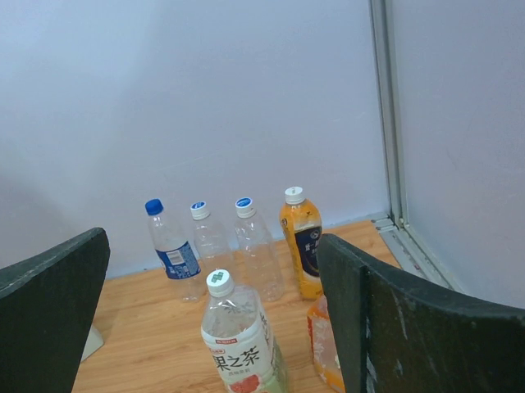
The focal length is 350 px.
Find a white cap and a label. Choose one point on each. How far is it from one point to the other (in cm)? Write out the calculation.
White cap: at (220, 282), depth ≈ 40.6 cm
Label: at (179, 261), depth ≈ 67.2 cm
Difference across the image ≈ 8.6 cm
Depth difference = 67.2 − 40.6 = 26.6 cm
Straight-line distance = √(difference across the image² + depth difference²) = √(8.6² + 26.6²) = 28.0 cm
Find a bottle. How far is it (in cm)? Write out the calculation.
Location: (256, 245)
Edges: (241, 253), (274, 245)
Span in pixels = √((274 − 241)² + (253 − 245)²) = 34 px
True span ≈ 5.9 cm
Depth = focal length × true span ÷ span in pixels = 350 × 5.9 ÷ 34 = 60.7 cm
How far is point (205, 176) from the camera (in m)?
0.79
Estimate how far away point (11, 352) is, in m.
0.08
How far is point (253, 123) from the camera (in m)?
0.73
